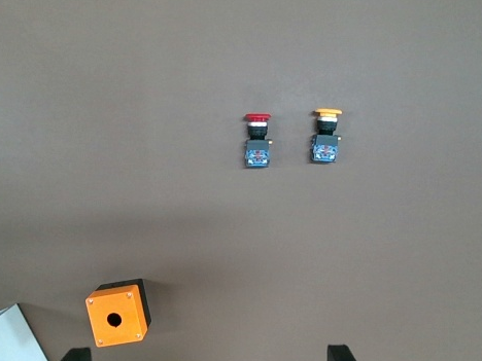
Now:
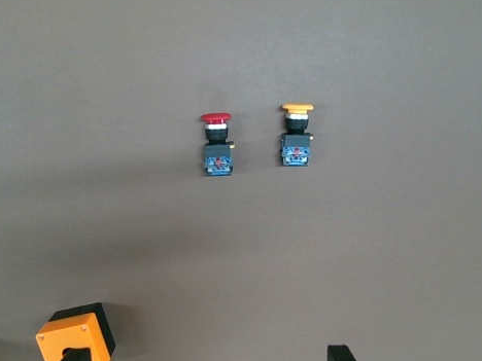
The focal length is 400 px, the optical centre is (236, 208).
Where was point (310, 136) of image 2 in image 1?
[338, 137]
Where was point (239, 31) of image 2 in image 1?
[281, 46]
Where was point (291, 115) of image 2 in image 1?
[323, 118]
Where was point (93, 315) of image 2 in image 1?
[136, 286]
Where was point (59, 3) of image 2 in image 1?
[133, 17]
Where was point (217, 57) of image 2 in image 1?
[262, 67]
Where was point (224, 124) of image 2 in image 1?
[264, 122]
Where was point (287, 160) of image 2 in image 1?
[317, 157]
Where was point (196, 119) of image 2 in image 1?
[239, 118]
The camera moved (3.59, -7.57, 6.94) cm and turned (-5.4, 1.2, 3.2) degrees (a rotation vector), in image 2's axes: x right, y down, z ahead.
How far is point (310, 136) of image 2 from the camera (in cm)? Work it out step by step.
Match in image 1: (338, 137)
Lens distortion: small
With the camera's turn undone = (338, 137) rotated by (5.4, -1.2, -3.2) degrees = (326, 92)
Disparity in y = 92 − 136 = -44 px
Pixels from centre = 92 − 208 = -116 px
Depth = (focal length × move down − pixels from centre × move ahead) ÷ disparity = (400 × (-7.57) − (-116) × 6.94) ÷ (-44) = (-3028 − (-805.04)) ÷ (-44) = -2222.96 ÷ (-44) = 50.5 cm
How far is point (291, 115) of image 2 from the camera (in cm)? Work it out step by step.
Match in image 1: (323, 118)
Lens distortion: small
With the camera's turn undone = (323, 118) rotated by (5.4, -1.2, -3.2) degrees = (310, 73)
Disparity in y = 73 − 115 = -42 px
Pixels from centre = 73 − 208 = -135 px
Depth = (focal length × move down − pixels from centre × move ahead) ÷ disparity = (400 × (-7.57) − (-135) × 6.94) ÷ (-42) = (-3028 − (-936.9)) ÷ (-42) = -2091.1 ÷ (-42) = 49.8 cm
